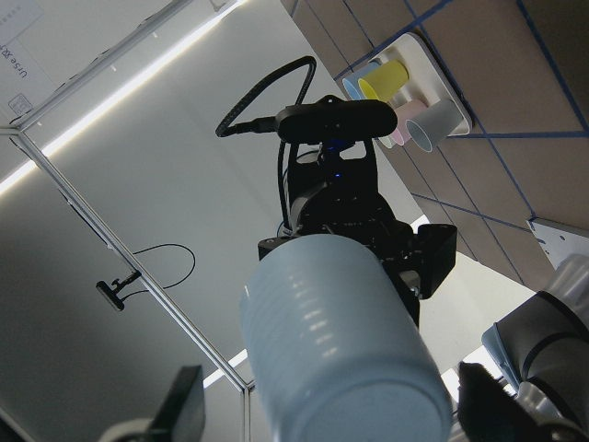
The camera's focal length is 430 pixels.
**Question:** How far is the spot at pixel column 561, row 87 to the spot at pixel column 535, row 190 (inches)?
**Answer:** 10.4 in

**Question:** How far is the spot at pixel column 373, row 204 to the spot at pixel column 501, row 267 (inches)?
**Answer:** 41.0 in

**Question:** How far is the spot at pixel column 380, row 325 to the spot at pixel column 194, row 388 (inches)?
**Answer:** 2.8 in

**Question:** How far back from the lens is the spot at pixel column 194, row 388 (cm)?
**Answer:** 13.4 cm

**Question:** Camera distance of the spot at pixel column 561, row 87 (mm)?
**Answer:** 536 mm

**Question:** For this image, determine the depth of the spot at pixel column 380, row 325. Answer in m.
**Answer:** 0.164 m

